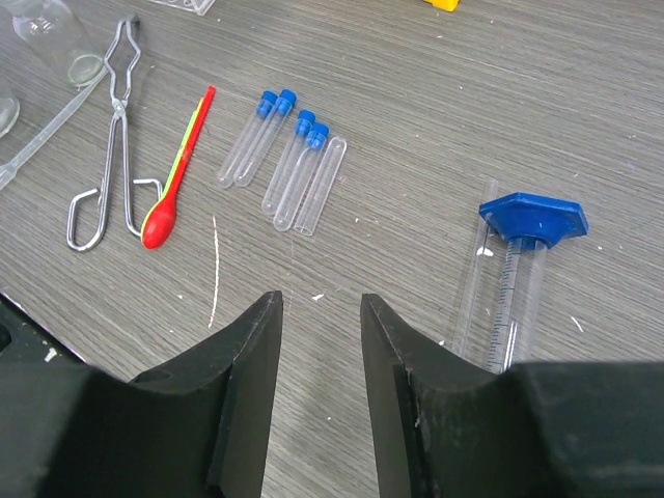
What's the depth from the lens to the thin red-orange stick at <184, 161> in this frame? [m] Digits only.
0.306
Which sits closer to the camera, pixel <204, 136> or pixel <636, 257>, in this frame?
pixel <636, 257>
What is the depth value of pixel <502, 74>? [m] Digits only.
0.299
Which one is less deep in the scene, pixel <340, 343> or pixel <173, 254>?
pixel <340, 343>
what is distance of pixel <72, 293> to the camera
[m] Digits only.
0.284
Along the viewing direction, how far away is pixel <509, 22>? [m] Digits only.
0.317
